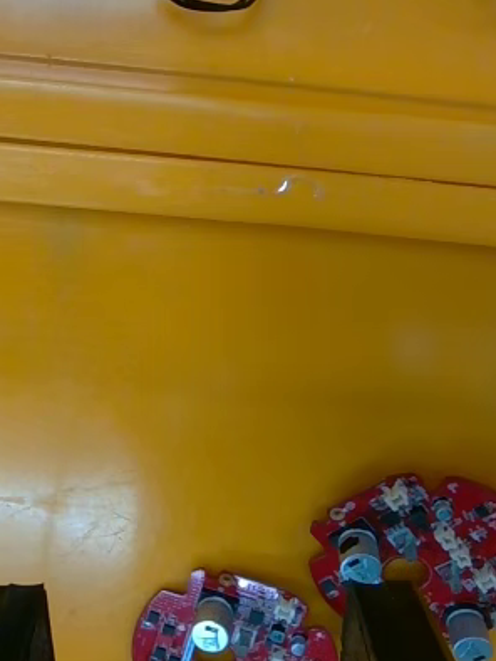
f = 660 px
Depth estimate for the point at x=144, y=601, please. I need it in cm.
Around 29.6 centimeters.
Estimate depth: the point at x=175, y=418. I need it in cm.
Around 26.4 centimeters.
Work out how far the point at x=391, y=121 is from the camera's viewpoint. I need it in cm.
Around 16.5 centimeters.
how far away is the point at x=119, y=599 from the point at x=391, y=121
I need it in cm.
Around 23.5 centimeters.
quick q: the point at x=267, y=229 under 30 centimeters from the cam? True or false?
True.
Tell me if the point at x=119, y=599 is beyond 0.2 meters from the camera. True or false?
True.
